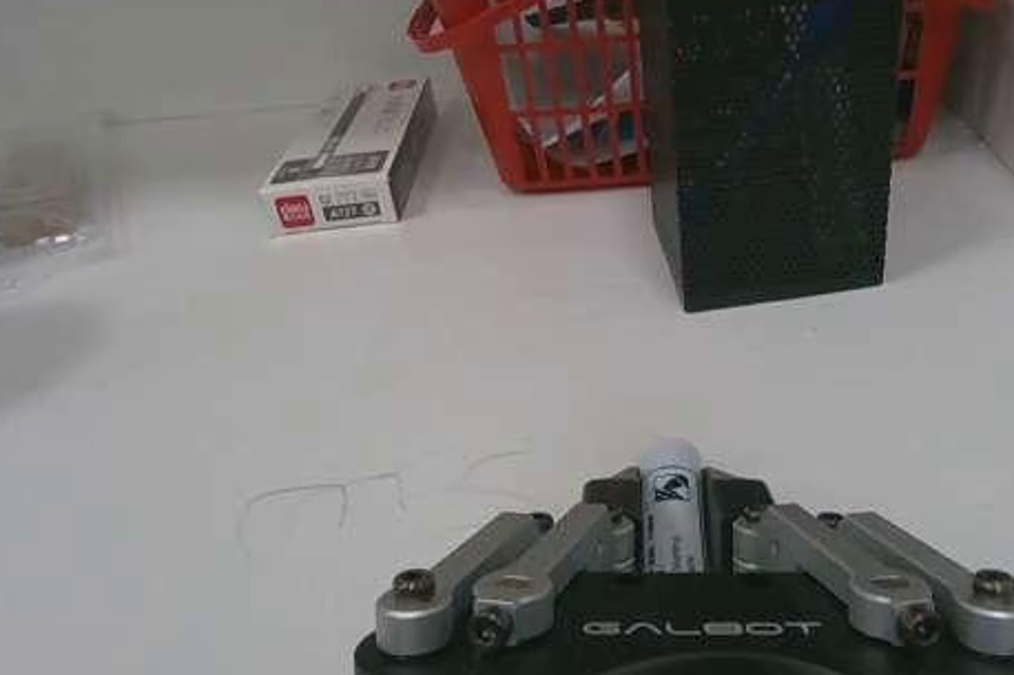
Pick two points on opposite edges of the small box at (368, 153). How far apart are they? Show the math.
Actual size ~ 7.0 cm
Opposite edges: (276, 164), (421, 147)
Size in pixels = sqrt((421 - 276)**2 + (164 - 147)**2) = 146 px
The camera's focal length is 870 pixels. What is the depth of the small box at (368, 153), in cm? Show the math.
Distance = focal length * actual size / size in pixels = 870 * 7.0 / 146 = 41.7 cm
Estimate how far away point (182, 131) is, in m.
0.53
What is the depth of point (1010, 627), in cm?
11.5
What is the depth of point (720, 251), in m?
0.29
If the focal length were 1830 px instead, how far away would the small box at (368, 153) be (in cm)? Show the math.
Distance = focal length * actual size / size in pixels = 1830 * 7.0 / 146 = 87.7 cm
